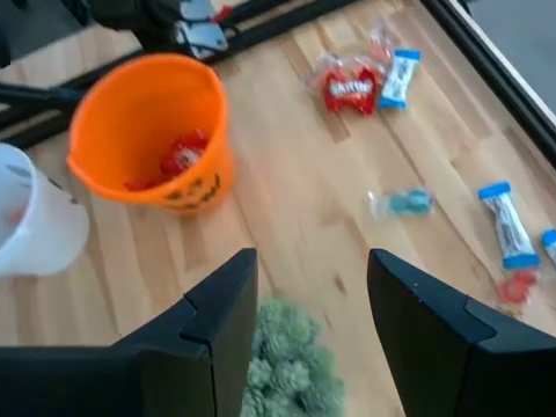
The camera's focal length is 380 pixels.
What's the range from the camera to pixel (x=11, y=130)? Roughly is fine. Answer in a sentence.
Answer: The distance between the lens and pixel (x=11, y=130) is 58 centimeters.
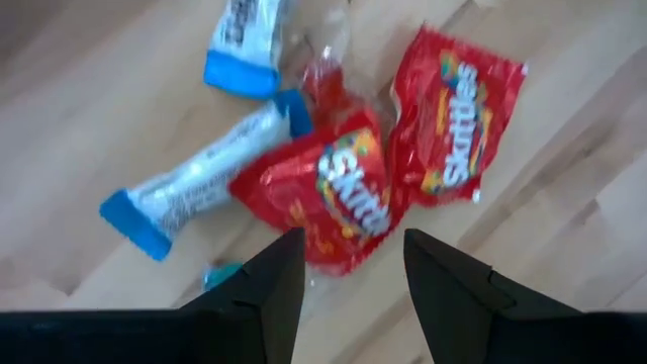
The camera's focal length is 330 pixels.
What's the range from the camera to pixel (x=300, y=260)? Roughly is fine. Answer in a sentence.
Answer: The distance between the lens and pixel (x=300, y=260) is 9 centimeters.
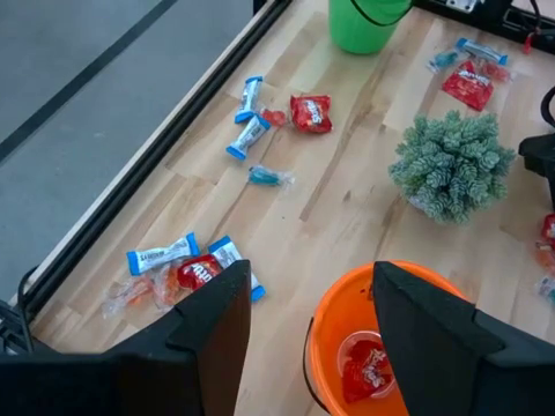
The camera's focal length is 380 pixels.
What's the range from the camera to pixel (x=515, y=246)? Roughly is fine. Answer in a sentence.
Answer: The distance between the lens and pixel (x=515, y=246) is 52 centimeters.
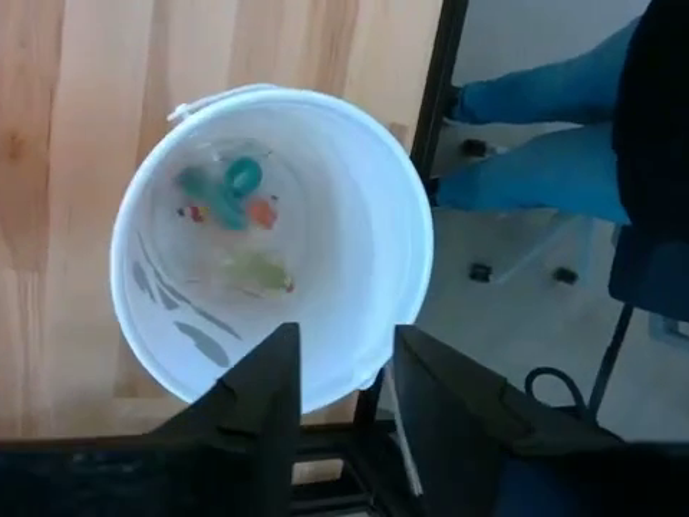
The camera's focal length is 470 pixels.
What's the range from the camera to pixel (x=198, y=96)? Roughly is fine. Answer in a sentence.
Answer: The distance between the lens and pixel (x=198, y=96) is 27 centimeters.
